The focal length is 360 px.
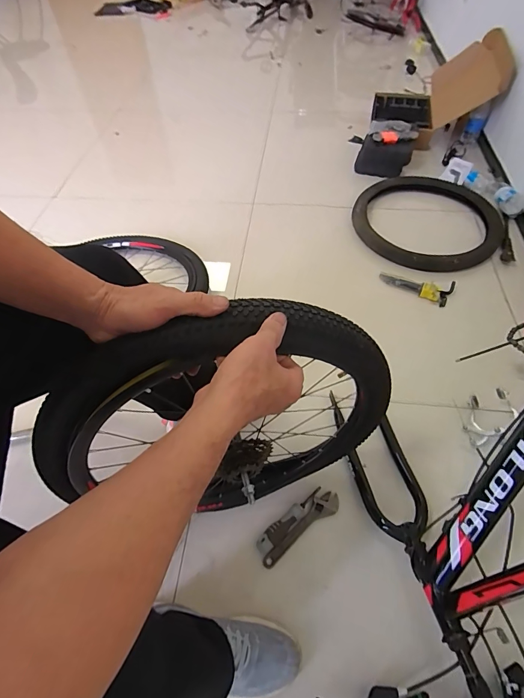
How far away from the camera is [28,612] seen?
17.7cm

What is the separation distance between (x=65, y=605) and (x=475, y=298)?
1138 mm

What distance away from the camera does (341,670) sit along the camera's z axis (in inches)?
22.58

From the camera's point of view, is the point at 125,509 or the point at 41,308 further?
the point at 41,308

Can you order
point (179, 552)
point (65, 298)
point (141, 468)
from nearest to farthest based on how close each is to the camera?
point (141, 468)
point (65, 298)
point (179, 552)

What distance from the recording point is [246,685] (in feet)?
1.808

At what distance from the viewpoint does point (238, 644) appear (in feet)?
1.838

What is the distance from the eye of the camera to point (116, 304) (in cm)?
35.9

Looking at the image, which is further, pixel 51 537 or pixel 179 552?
pixel 179 552

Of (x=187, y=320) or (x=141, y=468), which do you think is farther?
(x=187, y=320)

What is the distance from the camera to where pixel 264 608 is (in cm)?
64.1

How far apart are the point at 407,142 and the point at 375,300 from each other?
637mm

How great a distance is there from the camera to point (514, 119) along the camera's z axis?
133.0cm

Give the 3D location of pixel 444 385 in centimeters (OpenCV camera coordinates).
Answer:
(47.5, 9.6, 94.7)

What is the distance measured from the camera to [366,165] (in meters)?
1.373

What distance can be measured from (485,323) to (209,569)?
895mm

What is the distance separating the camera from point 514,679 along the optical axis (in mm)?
541

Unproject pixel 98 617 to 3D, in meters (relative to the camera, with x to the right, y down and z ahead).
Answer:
(-0.082, 0.136, 0.184)

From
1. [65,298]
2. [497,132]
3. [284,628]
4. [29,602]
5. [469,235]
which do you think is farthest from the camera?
[497,132]

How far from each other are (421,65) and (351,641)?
261.7cm

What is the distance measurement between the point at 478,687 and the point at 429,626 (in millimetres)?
86

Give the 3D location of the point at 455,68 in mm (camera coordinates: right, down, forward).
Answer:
(770, -1114, 1450)

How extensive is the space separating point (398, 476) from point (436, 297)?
1.773 ft
